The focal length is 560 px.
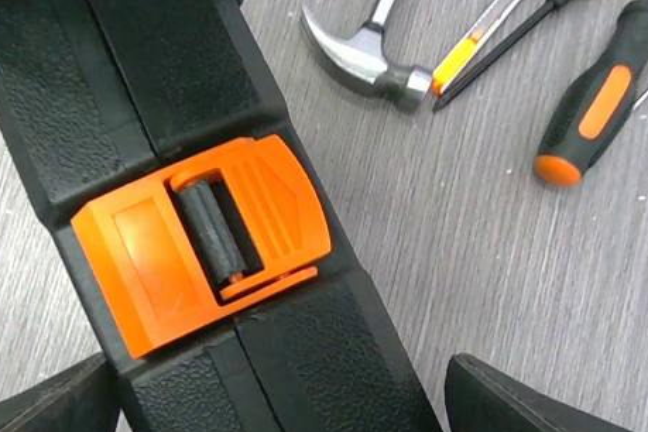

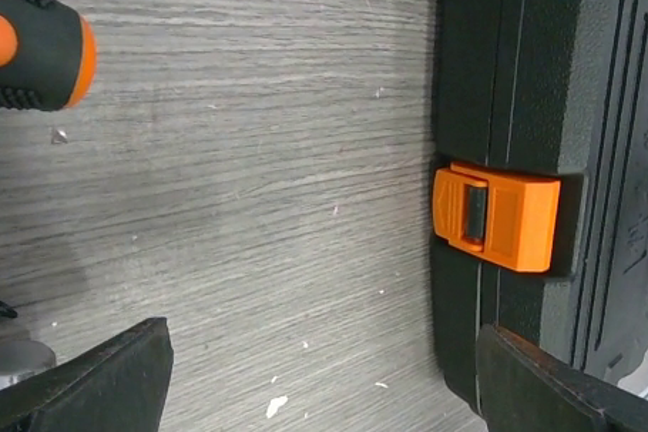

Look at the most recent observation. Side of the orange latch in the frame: right.
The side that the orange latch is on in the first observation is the left.
